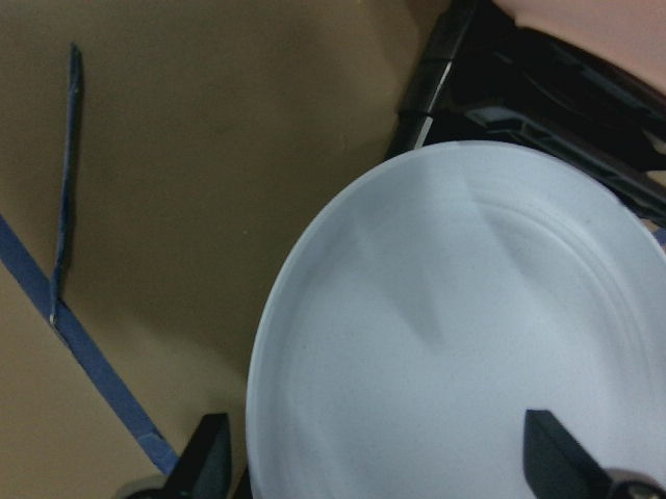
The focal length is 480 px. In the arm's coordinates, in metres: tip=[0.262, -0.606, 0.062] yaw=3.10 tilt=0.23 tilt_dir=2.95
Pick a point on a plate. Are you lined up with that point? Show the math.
Plate: at (475, 286)
Going straight down, the gripper lands at: (348, 385)
Error right in the picture ~ 0.058 m
Error up in the picture ~ 0.035 m
Picture right, in the arm's axes = (cos(yaw), sin(yaw)) = (cos(3.10), sin(3.10)) = (-0.999, 0.042)
Picture up, in the arm's axes = (-sin(yaw), cos(yaw)) = (-0.042, -0.999)
Move = error right * picture right + error up * picture up = 0.058 * (-0.999, 0.042) + 0.035 * (-0.042, -0.999) = (-0.059, -0.033) m
New position = tip + move = (0.262, -0.606) + (-0.059, -0.033) = (0.203, -0.639) m
Distance to move = sqrt((-0.059)**2 + (-0.033)**2) = 0.068 m
Lined up (within 0.02 m)? 0.068 >= 0.02, so no
